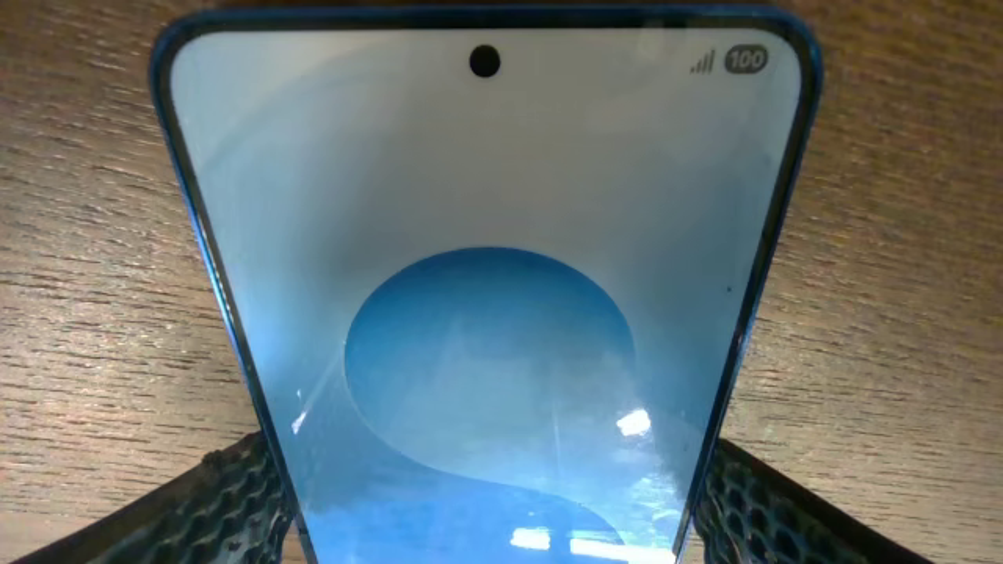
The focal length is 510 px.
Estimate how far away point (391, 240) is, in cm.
6.8
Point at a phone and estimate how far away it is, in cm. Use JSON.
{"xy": [489, 179], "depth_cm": 6.5}
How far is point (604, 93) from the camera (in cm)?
6.0
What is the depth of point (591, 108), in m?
0.06
